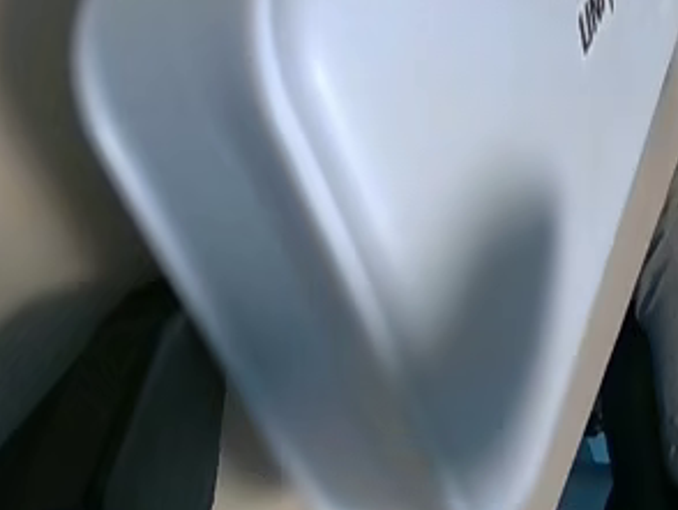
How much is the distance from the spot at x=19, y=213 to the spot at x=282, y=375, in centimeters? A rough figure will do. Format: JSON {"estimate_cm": 4}
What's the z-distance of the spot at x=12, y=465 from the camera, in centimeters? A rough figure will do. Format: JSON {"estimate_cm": 9}
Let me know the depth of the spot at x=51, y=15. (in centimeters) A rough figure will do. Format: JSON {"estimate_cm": 11}
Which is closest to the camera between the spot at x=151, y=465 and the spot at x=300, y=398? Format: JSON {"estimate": "spot at x=151, y=465"}
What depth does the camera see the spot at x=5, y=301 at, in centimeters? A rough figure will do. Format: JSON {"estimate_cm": 11}
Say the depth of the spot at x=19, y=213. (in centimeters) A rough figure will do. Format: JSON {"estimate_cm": 11}
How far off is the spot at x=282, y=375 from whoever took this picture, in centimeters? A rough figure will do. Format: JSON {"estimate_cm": 12}
